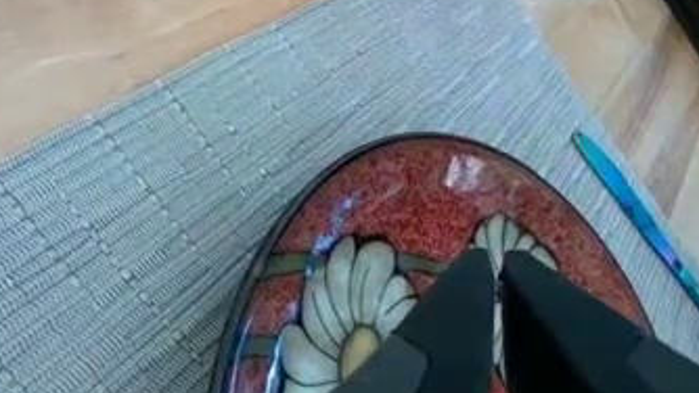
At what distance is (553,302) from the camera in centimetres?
8.2

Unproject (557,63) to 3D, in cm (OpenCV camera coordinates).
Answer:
(11.9, -7.6, 37.3)

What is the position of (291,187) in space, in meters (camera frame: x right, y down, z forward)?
(-0.018, -0.003, 0.230)

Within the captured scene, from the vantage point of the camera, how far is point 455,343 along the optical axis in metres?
0.07

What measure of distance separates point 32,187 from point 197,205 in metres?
0.04

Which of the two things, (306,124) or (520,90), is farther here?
(520,90)

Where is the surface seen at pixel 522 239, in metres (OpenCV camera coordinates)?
(0.068, 0.017, 0.258)

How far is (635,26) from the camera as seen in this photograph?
1.523ft

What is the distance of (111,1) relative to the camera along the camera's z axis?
21.5 cm

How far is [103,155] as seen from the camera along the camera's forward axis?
7.72 inches

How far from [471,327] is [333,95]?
191 millimetres

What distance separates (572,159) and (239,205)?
199mm

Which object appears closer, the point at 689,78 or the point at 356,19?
the point at 356,19

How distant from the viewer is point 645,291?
0.34 m

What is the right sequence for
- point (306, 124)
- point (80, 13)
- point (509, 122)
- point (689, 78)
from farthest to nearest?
point (689, 78)
point (509, 122)
point (306, 124)
point (80, 13)

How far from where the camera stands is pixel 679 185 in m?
0.42

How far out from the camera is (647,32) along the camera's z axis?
18.88 inches

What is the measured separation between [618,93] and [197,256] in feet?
1.01

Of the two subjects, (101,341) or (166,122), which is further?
(166,122)

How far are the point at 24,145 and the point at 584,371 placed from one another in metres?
0.16

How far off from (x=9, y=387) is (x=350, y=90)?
0.492 ft

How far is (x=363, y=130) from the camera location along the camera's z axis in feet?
0.85

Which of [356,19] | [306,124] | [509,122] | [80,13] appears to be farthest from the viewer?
[509,122]
